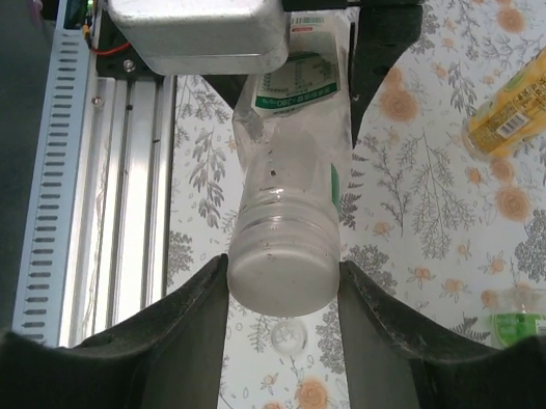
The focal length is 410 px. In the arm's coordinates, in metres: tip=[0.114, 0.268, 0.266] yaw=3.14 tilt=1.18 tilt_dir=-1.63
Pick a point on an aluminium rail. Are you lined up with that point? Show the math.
Aluminium rail: pixel (111, 228)
Going straight down, the gripper lands at: (283, 267)
Offset right in the picture ≈ -0.136 m
Offset up in the picture ≈ 0.081 m
Picture right, in the arm's axes = (cos(yaw), sin(yaw)) = (cos(3.14), sin(3.14)) = (-1.000, 0.002)
Picture up, in the arm's axes = (-sin(yaw), cos(yaw)) = (-0.002, -1.000)
Move = offset right × picture right + offset up × picture up = -0.136 × (-1.000, 0.002) + 0.081 × (-0.002, -1.000) = (0.136, -0.081) m
Target = tip + move = (0.114, 0.268) + (0.136, -0.081) = (0.250, 0.187) m
Distance to move = √(0.136² + (-0.081)²) = 0.158 m
Lined up (within 0.02 m)? 0.158 ≥ 0.02, so no
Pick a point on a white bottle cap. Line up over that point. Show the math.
White bottle cap: pixel (284, 273)
Going straight down, the gripper lands at: (283, 267)
Offset right in the picture ≈ -0.002 m
Offset up in the picture ≈ -0.005 m
Picture right, in the arm's axes = (cos(yaw), sin(yaw)) = (cos(3.14), sin(3.14)) = (-1.000, 0.002)
Picture up, in the arm's axes = (-sin(yaw), cos(yaw)) = (-0.002, -1.000)
Move = offset right × picture right + offset up × picture up = -0.002 × (-1.000, 0.002) + (-0.005) × (-0.002, -1.000) = (0.002, 0.005) m
Target = tip + move = (0.114, 0.268) + (0.002, 0.005) = (0.116, 0.273) m
Distance to move = √(0.002² + 0.005²) = 0.005 m
Lined up before moving (within 0.02 m)? 0.005 < 0.02, so yes
